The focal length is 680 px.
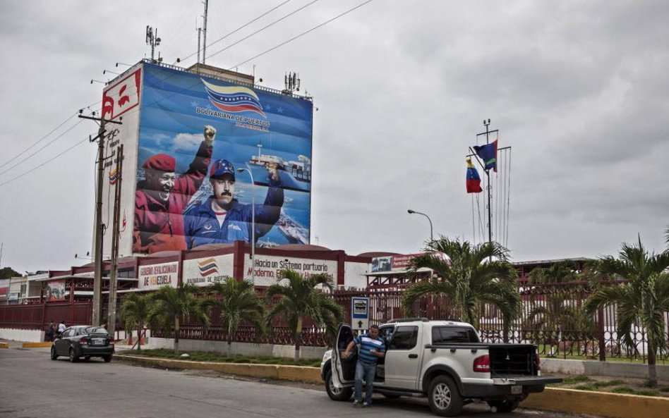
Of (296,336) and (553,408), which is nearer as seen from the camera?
(553,408)

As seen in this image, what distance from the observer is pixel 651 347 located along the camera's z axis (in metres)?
13.1

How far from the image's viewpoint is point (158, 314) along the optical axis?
28938 mm

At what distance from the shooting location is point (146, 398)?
47.8ft

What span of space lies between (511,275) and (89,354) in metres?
18.4

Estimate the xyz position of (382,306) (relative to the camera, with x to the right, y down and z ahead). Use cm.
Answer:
(145, 297, 2083)

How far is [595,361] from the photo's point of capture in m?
15.6

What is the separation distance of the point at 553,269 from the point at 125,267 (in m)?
42.0

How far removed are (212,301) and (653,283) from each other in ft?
58.2

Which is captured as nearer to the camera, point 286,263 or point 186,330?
point 186,330

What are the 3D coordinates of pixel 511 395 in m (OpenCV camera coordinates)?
(3.08, 3.23, 11.85)

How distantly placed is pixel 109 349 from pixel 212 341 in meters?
4.19

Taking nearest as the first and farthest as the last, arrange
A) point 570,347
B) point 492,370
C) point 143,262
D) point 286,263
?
point 492,370
point 570,347
point 286,263
point 143,262

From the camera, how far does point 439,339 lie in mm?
13312

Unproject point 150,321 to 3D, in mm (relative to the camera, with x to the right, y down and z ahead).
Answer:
(-7893, 4818, 29328)

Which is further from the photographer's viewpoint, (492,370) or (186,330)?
(186,330)

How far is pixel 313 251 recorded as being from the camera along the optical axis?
50.8 m

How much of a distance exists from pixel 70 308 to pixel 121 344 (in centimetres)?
832

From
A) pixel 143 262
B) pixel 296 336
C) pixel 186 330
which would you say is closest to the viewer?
pixel 296 336

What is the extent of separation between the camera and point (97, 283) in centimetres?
3638

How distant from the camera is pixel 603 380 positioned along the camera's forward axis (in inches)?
574

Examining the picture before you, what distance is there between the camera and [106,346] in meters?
28.2

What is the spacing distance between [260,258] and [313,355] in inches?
995
